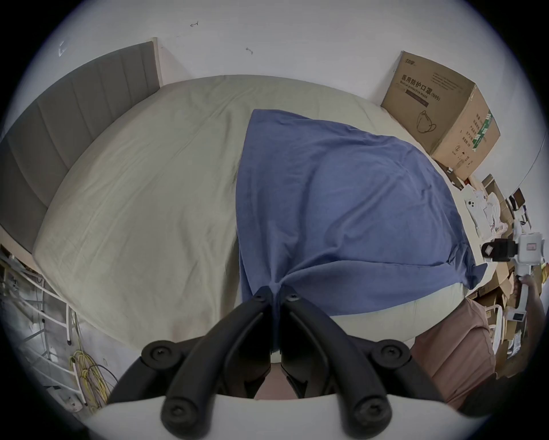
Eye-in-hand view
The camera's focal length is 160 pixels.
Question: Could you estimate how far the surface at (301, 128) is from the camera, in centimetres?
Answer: 34.5 cm.

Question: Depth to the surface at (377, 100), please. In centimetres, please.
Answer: 78.0 cm.

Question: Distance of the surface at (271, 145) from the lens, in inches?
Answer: 11.5 in.

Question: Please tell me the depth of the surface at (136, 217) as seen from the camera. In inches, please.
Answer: 7.4 in.

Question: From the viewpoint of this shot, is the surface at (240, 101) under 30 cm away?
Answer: No.

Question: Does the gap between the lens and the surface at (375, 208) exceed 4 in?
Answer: Yes.

